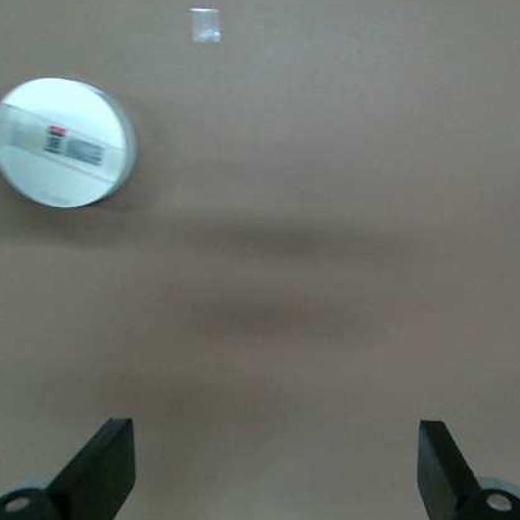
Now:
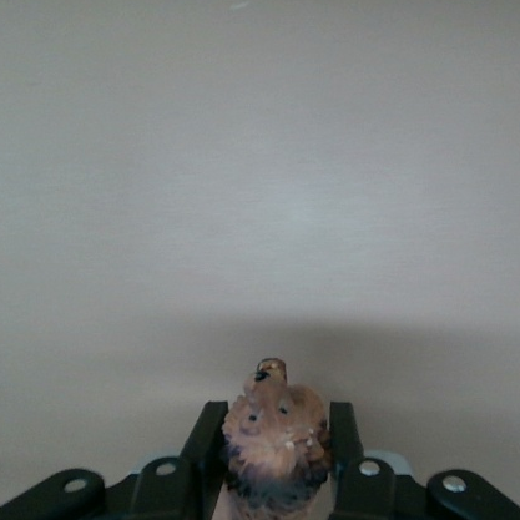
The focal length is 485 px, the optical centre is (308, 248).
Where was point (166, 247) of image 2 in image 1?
[321, 40]
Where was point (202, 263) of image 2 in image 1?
[342, 50]
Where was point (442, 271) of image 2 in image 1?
[471, 58]
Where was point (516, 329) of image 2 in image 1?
[506, 91]
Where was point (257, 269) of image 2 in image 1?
[372, 55]
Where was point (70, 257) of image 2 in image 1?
[265, 45]
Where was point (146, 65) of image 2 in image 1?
out of view
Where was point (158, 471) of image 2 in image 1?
on the gripper
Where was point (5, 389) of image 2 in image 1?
[230, 123]
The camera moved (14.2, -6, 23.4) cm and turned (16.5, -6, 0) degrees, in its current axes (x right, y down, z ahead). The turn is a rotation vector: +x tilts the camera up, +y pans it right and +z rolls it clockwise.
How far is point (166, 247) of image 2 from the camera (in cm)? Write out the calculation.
In image 1: (321, 40)
Lens distortion: small
Without the rotation = (321, 40) rotated by (-16.5, 6, 0) degrees = (370, 190)
Parallax in x = 370 - 166 = 204 px
Pixels from centre = 370 - 308 = 62 px
Depth = (focal length * move right - pixels from centre * move ahead) / parallax = (485 * 14.2 - 62 * 23.4) / 204 = (6887 - 1450.8) / 204 = 5436.2 / 204 = 26.6 cm
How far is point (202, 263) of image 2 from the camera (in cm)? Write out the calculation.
In image 1: (342, 50)
Lens distortion: small
Without the rotation = (342, 50) rotated by (-16.5, 6, 0) degrees = (390, 198)
Parallax in x = 390 - 202 = 188 px
Pixels from centre = 390 - 308 = 82 px
Depth = (focal length * move right - pixels from centre * move ahead) / parallax = (485 * 14.2 - 82 * 23.4) / 188 = (6887 - 1918.8) / 188 = 4968.2 / 188 = 26.4 cm
